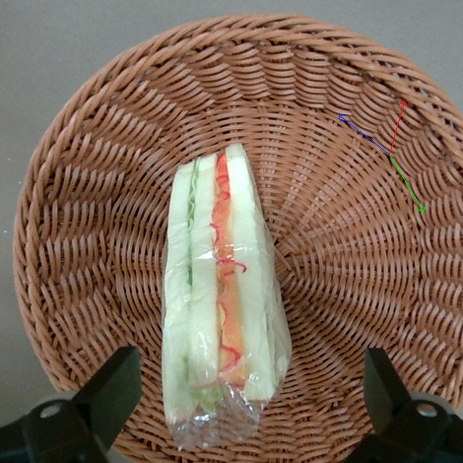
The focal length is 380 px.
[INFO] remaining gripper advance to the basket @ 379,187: 101 millimetres.
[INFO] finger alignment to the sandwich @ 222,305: Left by 16 millimetres, up by 17 millimetres.
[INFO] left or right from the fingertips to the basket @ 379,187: Right.
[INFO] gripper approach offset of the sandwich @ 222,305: 13 millimetres.
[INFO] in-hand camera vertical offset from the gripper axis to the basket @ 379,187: Up by 66 millimetres.
